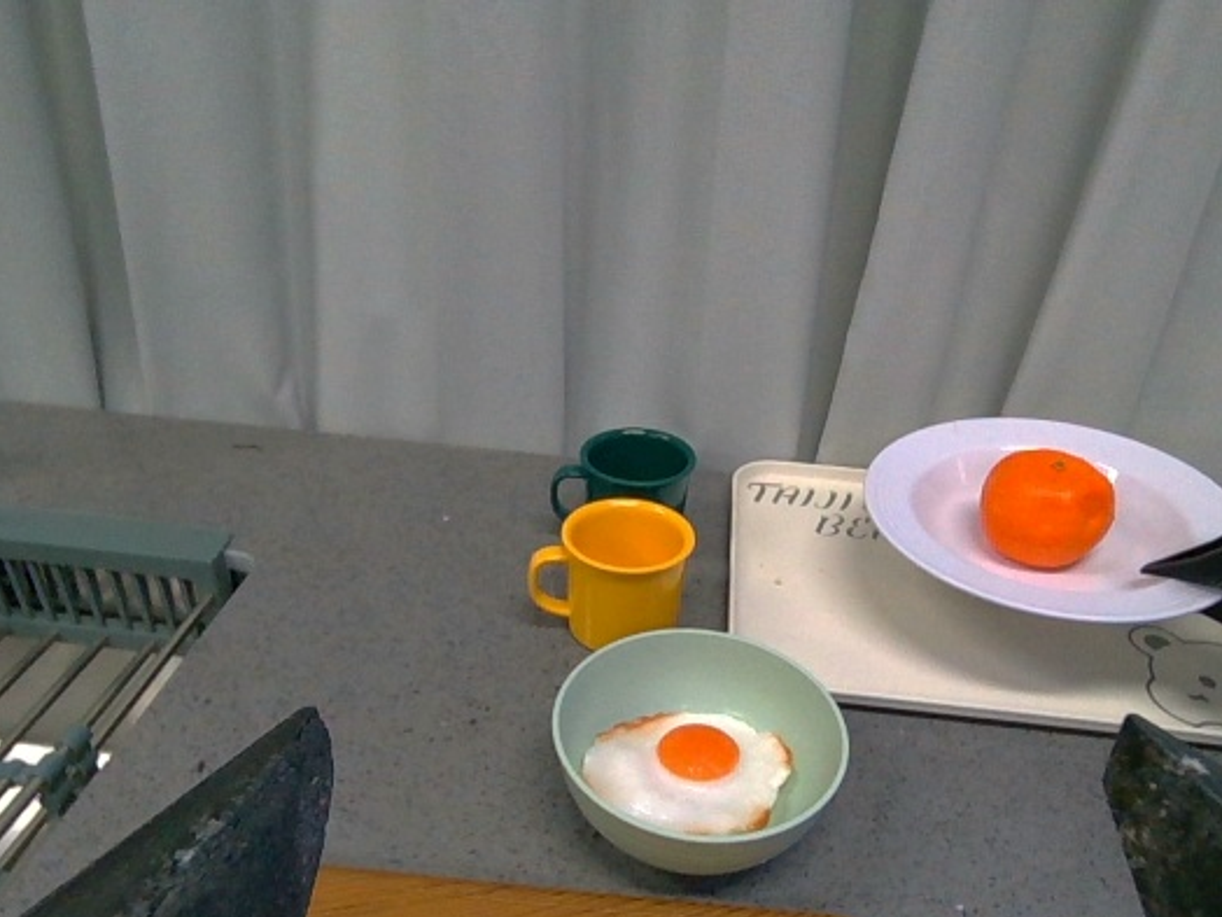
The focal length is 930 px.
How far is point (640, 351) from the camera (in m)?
0.717
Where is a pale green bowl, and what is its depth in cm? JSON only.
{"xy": [661, 670], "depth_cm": 48.2}
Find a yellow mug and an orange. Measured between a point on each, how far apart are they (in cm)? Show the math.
Yellow mug: at (635, 589), depth ≈ 52.1 cm
Orange: at (1043, 500), depth ≈ 53.7 cm
Difference in the image plane ≈ 24.2 cm
Depth difference = 53.7 − 52.1 = 1.6 cm
Straight-line distance = √(difference in the image plane² + depth difference²) = √(24.2² + 1.6²) = 24.3 cm
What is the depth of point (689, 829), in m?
0.413
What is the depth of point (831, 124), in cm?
60.2
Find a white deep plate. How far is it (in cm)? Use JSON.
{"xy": [924, 479], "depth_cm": 60.6}
